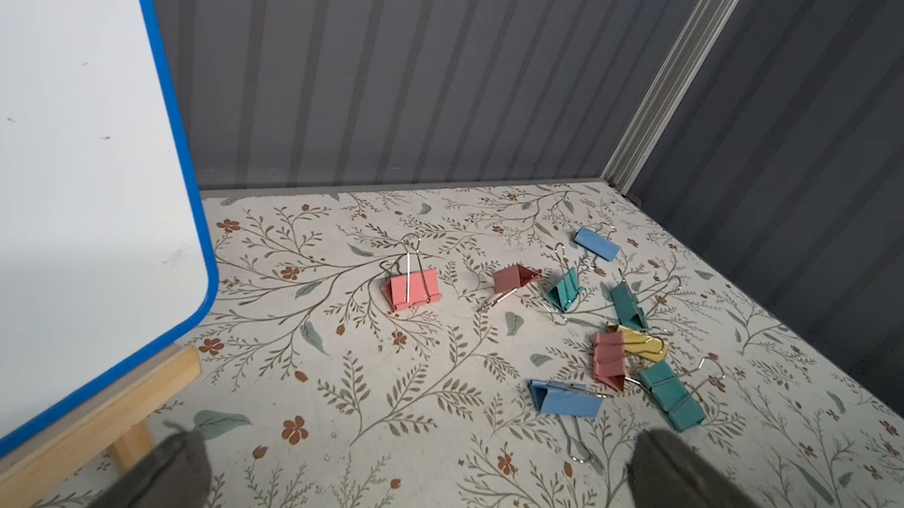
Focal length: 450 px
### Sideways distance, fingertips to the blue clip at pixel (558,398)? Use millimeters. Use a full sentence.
Taken left-right from the claw, the blue clip at pixel (558,398) is located 110 millimeters right.

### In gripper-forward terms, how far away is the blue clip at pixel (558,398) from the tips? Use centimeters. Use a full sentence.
Counting only the direction the gripper points, the blue clip at pixel (558,398) is ahead of the jaw tips by 17.8 centimeters.

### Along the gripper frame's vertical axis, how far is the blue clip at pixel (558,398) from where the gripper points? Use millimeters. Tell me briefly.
You'd move 192 millimeters down.

